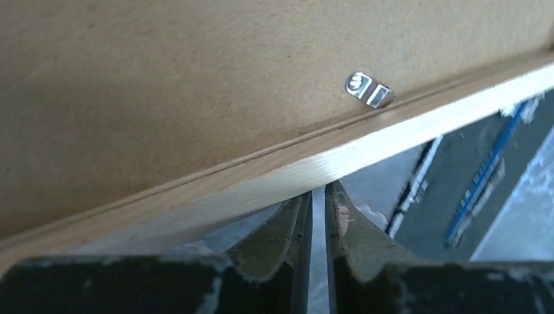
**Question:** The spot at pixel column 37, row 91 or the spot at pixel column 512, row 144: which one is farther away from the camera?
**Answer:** spot at pixel column 512, row 144

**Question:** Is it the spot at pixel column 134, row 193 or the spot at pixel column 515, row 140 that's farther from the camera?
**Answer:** spot at pixel column 515, row 140

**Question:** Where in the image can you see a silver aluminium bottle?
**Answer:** no silver aluminium bottle visible

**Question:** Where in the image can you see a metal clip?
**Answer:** column 369, row 90

